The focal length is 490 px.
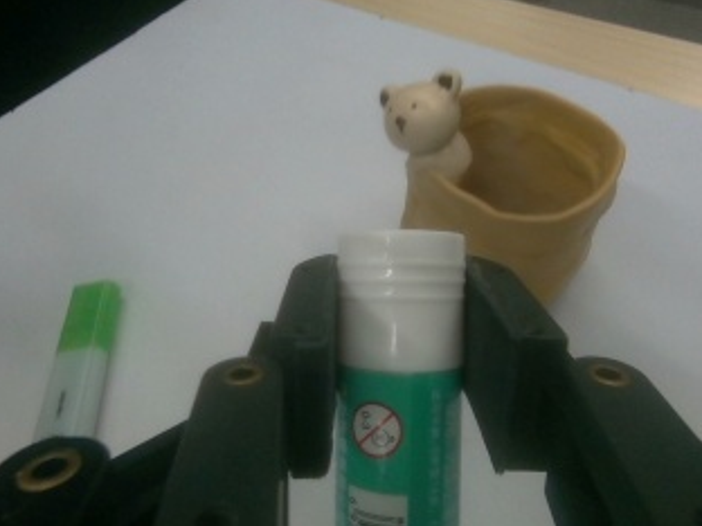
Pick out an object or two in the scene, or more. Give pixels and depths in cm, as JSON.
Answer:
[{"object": "glue stick", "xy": [397, 363], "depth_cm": 7.3}]

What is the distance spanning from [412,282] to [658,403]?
3.6 centimetres

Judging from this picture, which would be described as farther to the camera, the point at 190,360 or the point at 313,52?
the point at 313,52

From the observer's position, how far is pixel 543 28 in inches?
15.22

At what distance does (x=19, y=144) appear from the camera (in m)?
0.370

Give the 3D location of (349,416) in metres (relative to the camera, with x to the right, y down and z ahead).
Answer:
(0.000, 0.024, 0.076)

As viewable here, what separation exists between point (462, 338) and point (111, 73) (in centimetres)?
43.2

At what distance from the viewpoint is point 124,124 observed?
0.364m

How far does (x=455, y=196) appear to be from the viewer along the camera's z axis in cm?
17.3

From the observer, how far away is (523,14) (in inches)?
15.84

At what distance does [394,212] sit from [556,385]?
211 mm

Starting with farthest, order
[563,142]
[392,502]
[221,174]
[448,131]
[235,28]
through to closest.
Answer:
[235,28], [221,174], [563,142], [448,131], [392,502]

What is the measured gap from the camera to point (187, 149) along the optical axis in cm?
33.5

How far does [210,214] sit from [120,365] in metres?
0.100

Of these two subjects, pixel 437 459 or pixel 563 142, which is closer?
pixel 437 459

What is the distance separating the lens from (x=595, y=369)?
6.7 centimetres

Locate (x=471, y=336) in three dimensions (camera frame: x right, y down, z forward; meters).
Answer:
(0.020, 0.012, 0.080)

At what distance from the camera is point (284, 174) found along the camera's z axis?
30.5cm
